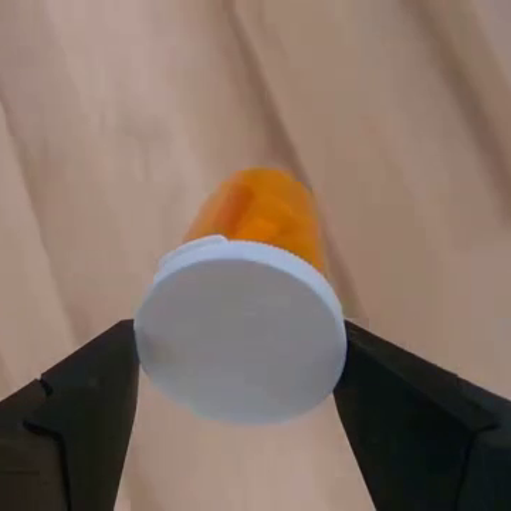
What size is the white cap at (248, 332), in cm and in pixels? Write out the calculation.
Real span ~ 4.3 cm
Opposite edges: (136, 312), (345, 350)
Apparent span = sqrt((345 - 136)**2 + (350 - 312)**2) = 212 px
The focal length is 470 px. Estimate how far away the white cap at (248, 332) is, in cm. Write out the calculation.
Distance = focal length * real span / apparent span = 470 * 4.3 / 212 = 9.5 cm
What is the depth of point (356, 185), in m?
0.212
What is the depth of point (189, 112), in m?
0.234
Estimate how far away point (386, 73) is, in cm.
21.1
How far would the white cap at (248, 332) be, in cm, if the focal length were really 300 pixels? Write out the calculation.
Distance = focal length * real span / apparent span = 300 * 4.3 / 212 = 6.1 cm
